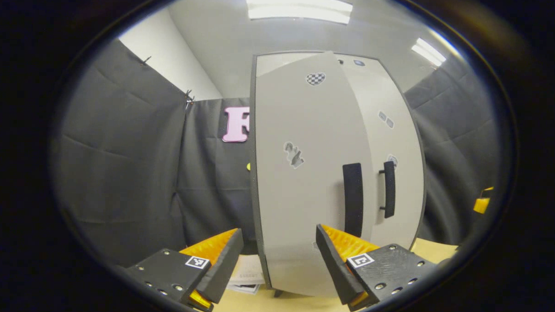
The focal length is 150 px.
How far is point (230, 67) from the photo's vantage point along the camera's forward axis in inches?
74.75

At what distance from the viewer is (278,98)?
0.36 metres

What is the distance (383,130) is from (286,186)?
312 mm

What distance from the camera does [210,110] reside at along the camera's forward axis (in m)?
1.07

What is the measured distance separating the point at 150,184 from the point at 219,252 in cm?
85.3

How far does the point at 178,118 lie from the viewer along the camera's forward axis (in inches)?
36.45

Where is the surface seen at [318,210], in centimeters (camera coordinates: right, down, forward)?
(8.7, 13.0, 28.0)

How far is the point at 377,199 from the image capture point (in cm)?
29.0

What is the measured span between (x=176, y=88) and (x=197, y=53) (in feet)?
4.11

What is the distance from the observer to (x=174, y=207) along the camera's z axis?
28.56 inches

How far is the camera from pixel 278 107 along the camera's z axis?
1.169 feet

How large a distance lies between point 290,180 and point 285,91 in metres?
0.26

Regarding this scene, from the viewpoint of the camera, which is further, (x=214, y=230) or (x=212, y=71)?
(x=212, y=71)

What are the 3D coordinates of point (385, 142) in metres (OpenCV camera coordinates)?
(0.288, -0.039, 0.313)

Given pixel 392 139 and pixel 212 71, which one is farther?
pixel 212 71

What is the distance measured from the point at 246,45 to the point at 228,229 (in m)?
2.38

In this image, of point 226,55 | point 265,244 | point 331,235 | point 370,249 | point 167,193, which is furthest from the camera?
point 226,55

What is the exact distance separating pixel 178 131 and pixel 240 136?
1.632 feet

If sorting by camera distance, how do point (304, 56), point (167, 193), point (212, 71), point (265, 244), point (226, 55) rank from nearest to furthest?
point (265, 244) < point (304, 56) < point (167, 193) < point (226, 55) < point (212, 71)

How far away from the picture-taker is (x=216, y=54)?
1.54 metres

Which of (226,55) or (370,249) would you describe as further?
(226,55)

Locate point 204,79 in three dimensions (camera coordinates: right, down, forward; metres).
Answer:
(-1.175, -1.407, 1.852)

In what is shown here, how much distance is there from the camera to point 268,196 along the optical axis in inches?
12.87
